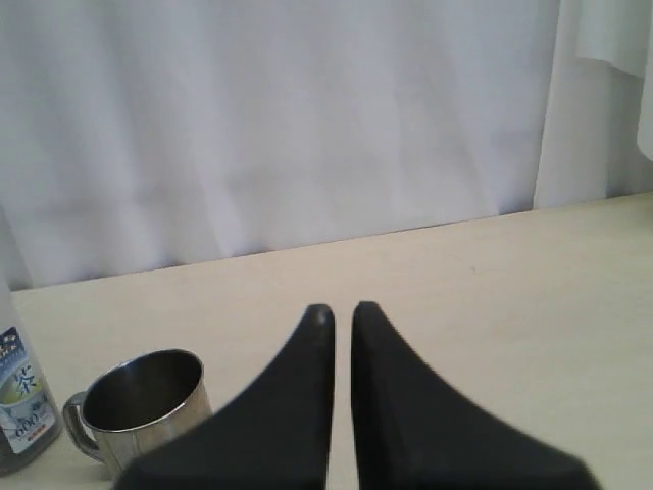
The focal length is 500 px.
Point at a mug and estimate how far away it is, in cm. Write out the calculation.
Location: (150, 398)
Edges: (78, 448), (202, 364)
Size in the image = √((202 − 78)² + (448 − 364)²) = 150 px
Real size ≈ 11.1 cm
Depth = focal length × real size ÷ size in the image = 500 × 11.1 ÷ 150 = 37.0 cm
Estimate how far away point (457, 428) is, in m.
0.07
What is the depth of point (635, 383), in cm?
39.9
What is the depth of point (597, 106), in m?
0.68
